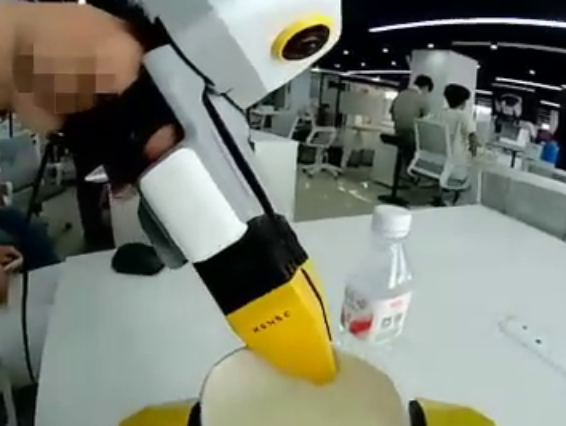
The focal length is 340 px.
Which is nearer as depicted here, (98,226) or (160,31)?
(160,31)

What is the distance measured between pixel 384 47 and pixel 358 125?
1785mm

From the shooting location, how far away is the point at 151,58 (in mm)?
91

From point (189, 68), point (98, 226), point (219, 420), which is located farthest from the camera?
point (98, 226)

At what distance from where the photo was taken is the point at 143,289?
1.519 ft

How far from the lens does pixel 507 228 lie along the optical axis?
833 millimetres

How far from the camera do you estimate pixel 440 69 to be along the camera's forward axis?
4545 millimetres

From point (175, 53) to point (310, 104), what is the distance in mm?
5490

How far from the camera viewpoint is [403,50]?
5101mm

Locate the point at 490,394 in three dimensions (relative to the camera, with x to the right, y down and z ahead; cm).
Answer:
(22.6, 19.3, 27.8)

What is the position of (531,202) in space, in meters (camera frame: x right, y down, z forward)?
(0.800, -0.057, 0.883)

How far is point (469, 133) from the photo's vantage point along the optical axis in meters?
2.862

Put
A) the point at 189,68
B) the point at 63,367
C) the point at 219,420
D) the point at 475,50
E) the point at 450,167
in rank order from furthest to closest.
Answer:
the point at 475,50 > the point at 450,167 > the point at 63,367 > the point at 189,68 > the point at 219,420

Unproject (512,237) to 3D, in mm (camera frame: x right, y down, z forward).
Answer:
(612, 51, 755)

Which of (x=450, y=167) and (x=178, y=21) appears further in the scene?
(x=450, y=167)

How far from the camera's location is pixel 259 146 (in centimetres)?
207.7

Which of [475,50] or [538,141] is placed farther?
[475,50]

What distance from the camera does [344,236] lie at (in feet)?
2.275

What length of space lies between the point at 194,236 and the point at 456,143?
3324 mm

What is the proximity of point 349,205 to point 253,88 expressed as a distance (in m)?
3.382

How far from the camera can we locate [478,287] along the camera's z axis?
503 millimetres

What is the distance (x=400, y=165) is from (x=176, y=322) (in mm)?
3641

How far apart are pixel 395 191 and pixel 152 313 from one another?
3566 millimetres
